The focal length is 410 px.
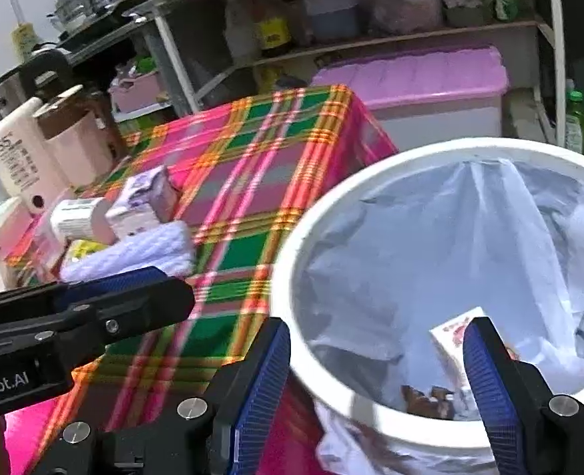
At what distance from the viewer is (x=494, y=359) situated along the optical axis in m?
0.087

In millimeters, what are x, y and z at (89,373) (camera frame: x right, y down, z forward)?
(-150, 97, 261)

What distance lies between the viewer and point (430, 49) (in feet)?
3.471

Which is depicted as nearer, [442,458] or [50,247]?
[442,458]

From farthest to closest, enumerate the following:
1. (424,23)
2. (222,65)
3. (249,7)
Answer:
(222,65)
(249,7)
(424,23)

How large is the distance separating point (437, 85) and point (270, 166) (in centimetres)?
64.6

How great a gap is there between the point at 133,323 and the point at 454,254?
26.5 centimetres

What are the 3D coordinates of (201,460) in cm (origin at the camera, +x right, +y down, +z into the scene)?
(-1.9, 4.3, 7.1)

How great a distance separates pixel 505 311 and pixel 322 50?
106.7 centimetres

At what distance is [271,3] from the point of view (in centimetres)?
116.5

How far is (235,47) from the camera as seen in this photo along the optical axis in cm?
126.0

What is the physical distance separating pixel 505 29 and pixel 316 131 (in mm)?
1037

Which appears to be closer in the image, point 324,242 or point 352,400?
point 352,400

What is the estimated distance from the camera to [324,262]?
0.290m

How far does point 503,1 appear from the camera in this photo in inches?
34.87

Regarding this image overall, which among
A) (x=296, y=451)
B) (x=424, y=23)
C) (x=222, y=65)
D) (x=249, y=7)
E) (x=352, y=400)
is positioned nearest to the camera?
(x=352, y=400)

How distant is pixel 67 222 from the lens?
1.210 feet

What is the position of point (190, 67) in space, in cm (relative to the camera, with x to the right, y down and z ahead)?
(-32.3, -50.2, 114.3)

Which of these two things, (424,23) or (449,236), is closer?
(449,236)

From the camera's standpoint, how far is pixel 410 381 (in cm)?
31.7

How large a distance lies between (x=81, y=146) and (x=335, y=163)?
1.224ft

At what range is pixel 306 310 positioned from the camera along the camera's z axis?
249 millimetres
